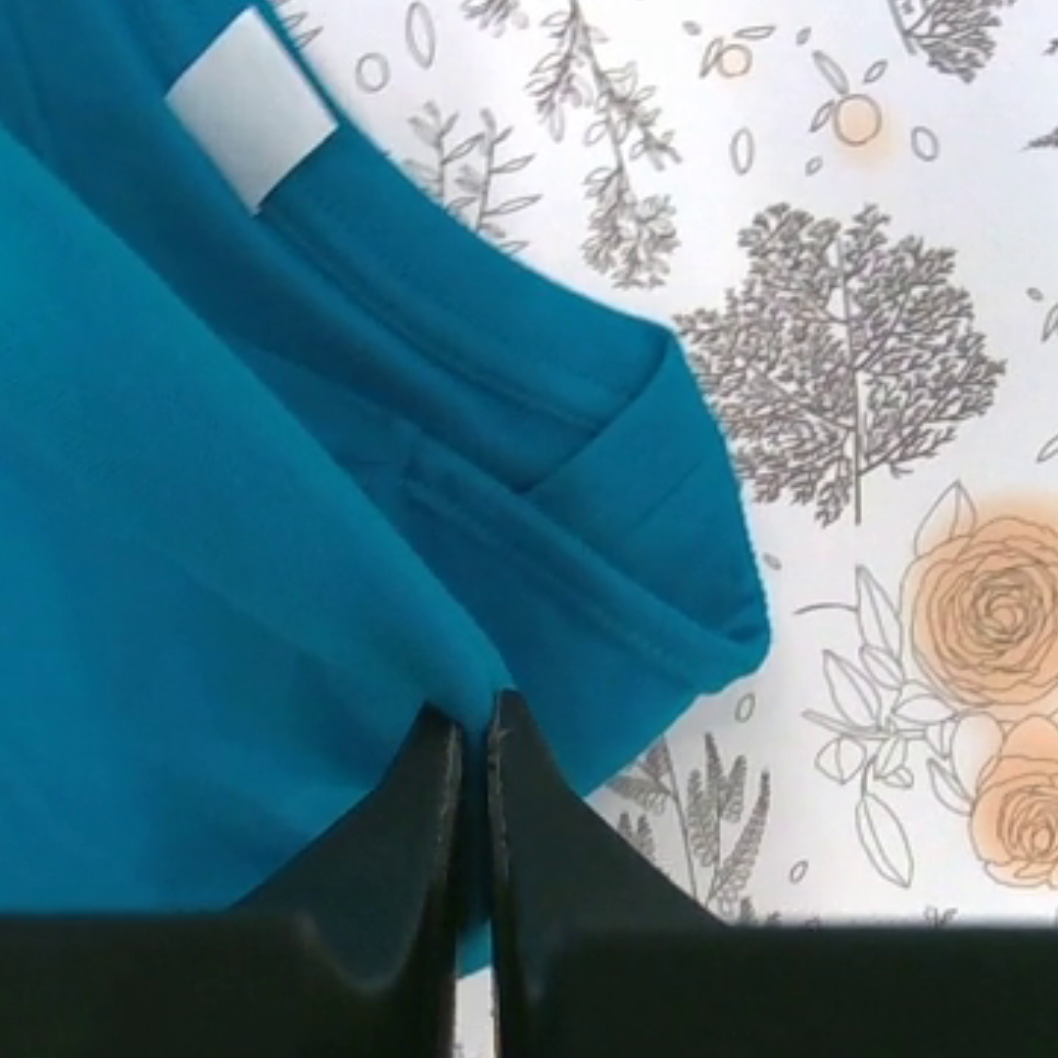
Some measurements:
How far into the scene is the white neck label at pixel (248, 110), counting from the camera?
8.0 inches
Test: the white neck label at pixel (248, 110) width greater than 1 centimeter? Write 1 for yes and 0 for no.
1
